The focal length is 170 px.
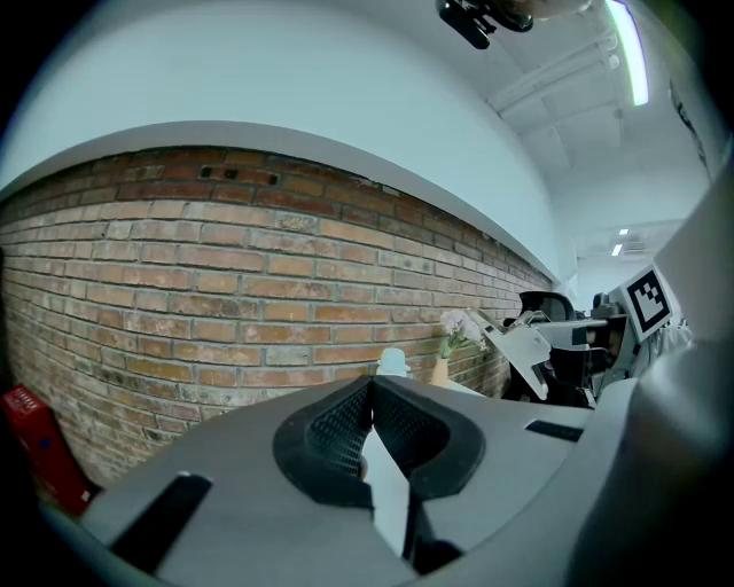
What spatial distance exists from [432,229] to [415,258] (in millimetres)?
154

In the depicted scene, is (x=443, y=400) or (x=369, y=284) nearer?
(x=443, y=400)

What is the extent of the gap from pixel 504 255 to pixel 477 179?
0.60 metres

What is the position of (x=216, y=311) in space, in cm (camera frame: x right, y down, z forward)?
(-35.7, 4.5, 33.1)

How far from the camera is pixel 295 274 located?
416 millimetres

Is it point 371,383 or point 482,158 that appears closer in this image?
point 371,383

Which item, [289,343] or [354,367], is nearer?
[289,343]

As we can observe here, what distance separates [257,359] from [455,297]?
0.72m

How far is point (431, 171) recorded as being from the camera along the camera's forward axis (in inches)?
16.84

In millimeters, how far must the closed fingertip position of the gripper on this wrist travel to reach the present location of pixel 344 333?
371

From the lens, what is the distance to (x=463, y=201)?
50.4 centimetres

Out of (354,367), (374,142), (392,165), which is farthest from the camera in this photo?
(354,367)

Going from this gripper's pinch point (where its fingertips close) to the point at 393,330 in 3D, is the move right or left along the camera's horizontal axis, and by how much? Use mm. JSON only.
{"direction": "right", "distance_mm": 75}

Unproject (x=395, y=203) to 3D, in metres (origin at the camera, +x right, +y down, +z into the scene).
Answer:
(0.092, -0.300, 0.546)

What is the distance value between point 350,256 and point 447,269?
0.41 m

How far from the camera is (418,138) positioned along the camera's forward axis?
0.40 meters

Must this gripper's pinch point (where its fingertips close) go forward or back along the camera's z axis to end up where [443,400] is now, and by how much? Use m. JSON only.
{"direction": "back", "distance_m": 0.044}

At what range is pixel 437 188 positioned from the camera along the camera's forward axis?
1.526ft

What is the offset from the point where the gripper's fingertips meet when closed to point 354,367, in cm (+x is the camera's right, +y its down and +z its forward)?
(-4.5, 16.6, 36.9)

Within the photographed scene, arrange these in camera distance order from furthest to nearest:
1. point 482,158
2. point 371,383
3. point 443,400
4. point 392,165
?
1. point 482,158
2. point 392,165
3. point 371,383
4. point 443,400

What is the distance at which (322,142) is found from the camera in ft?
1.05

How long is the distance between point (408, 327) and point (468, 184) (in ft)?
1.78

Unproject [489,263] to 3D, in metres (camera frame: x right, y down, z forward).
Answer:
(0.643, -0.154, 0.804)

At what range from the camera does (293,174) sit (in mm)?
405

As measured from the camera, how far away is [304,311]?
1.390 feet

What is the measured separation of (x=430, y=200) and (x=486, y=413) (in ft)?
2.08

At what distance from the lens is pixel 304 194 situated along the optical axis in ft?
1.38
